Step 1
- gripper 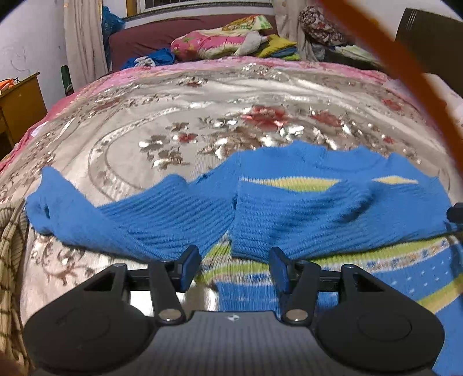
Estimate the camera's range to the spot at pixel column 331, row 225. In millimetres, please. That's 163mm.
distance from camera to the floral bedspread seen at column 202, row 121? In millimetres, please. It's about 366mm away.
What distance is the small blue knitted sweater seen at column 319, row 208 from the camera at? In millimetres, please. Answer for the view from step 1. Approximately 178mm.
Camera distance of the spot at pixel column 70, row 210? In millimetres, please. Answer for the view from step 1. 174mm.
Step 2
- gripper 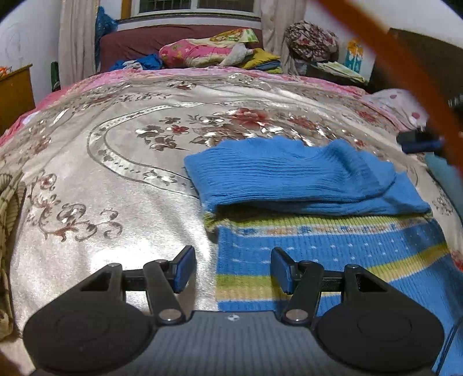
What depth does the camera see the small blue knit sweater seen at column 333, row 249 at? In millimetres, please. 182mm, roughly.
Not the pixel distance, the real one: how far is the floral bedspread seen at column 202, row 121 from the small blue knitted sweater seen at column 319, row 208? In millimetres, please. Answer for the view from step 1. Around 272mm.
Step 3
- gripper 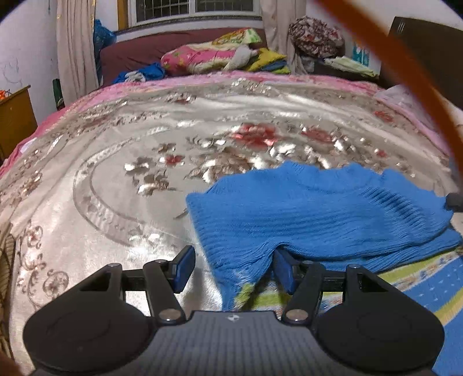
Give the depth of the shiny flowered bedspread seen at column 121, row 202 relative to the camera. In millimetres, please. The camera is 231mm from the shiny flowered bedspread seen at column 121, row 202.
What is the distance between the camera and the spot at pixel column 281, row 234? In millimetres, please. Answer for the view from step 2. Roughly 188mm.
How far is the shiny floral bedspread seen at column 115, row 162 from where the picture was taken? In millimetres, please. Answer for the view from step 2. That's 251mm.
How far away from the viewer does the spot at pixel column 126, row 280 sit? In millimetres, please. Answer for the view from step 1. It's 84mm away.
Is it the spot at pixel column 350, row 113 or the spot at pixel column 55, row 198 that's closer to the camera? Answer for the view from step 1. The spot at pixel column 55, row 198 is nearer.
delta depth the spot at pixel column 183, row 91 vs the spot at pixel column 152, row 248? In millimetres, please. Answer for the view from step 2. Something like 367mm.
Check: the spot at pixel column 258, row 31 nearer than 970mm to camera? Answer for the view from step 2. no
